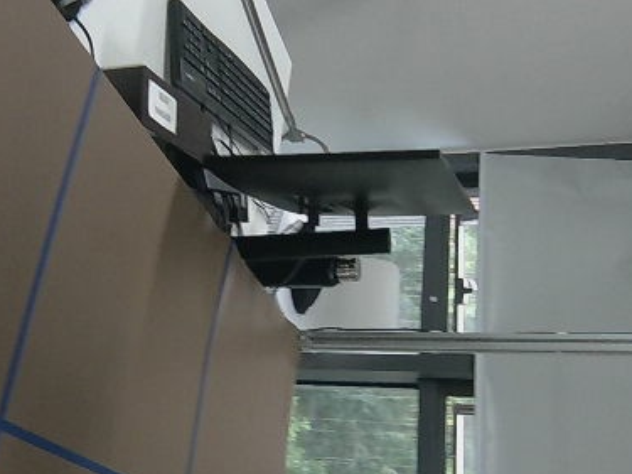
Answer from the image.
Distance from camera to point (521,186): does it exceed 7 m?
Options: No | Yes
No
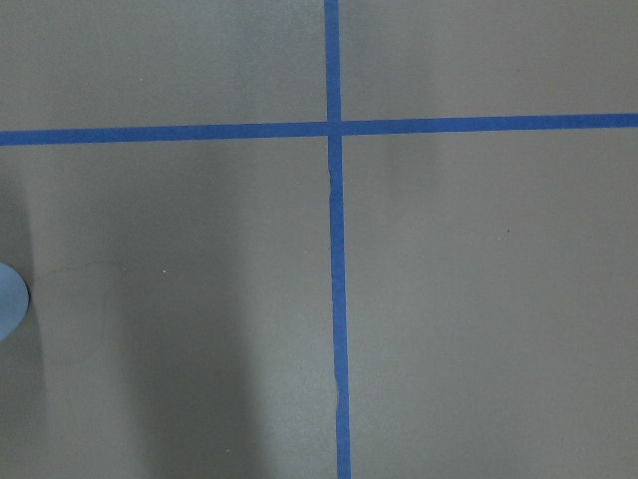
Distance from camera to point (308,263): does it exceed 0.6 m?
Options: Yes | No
No
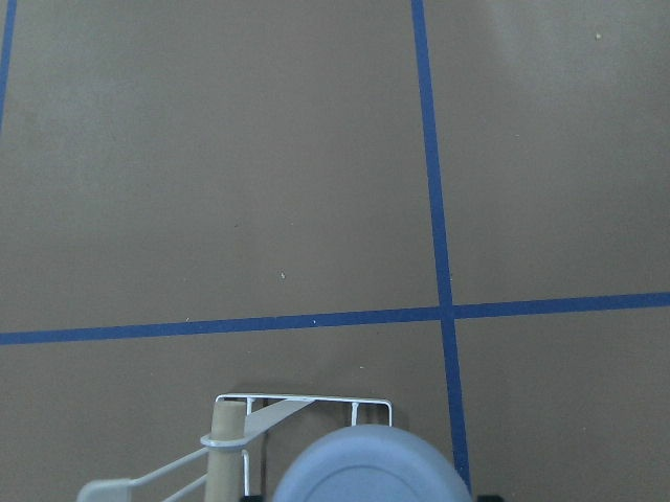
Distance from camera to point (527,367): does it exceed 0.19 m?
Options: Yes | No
Yes
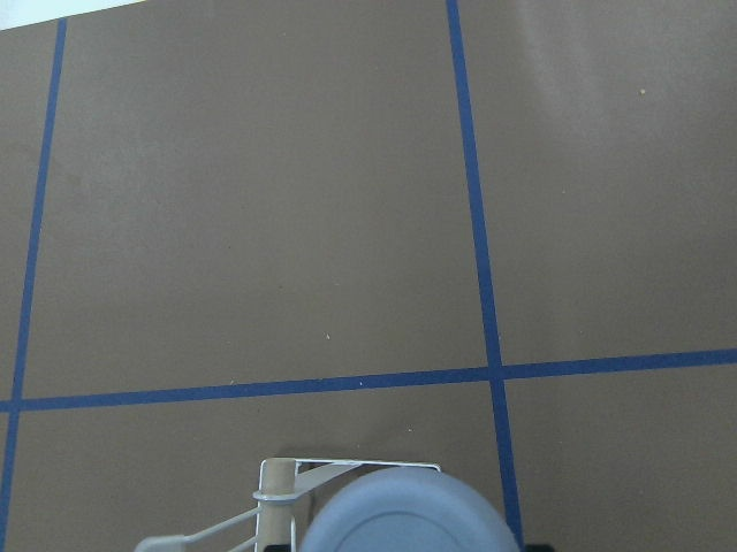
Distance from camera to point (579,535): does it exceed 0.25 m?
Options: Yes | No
Yes
